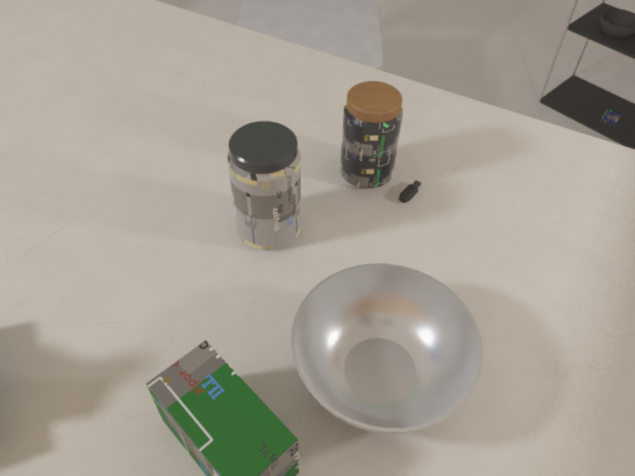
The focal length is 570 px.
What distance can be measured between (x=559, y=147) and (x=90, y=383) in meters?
0.665

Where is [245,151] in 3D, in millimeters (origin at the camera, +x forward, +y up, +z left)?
(577, 88, 73)

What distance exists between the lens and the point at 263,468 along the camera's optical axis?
430 mm

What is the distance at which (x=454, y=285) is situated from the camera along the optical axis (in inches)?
25.16

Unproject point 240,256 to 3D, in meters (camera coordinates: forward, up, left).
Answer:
(0.661, -0.022, 0.089)

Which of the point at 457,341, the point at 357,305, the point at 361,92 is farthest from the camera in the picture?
the point at 361,92

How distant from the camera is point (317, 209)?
71.2 cm

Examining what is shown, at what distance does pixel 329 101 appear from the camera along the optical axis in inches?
33.80

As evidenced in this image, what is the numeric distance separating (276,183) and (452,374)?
10.03 inches

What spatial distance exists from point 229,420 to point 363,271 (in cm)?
20.2

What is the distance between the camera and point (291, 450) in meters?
0.449

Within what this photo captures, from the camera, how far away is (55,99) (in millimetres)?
850

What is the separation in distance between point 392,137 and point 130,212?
332mm

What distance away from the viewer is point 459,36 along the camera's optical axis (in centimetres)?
257.2

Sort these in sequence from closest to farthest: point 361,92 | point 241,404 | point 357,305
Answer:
point 241,404
point 357,305
point 361,92

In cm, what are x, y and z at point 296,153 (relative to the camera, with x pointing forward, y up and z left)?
(59.0, 8.7, 2.2)

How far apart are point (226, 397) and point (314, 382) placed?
0.305 ft

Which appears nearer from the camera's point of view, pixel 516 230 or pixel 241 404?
pixel 241 404

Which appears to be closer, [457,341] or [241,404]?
[241,404]

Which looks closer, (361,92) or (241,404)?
(241,404)

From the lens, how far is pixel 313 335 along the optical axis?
0.560 metres

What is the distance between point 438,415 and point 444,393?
1.36 inches

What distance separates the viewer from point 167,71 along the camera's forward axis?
903 millimetres
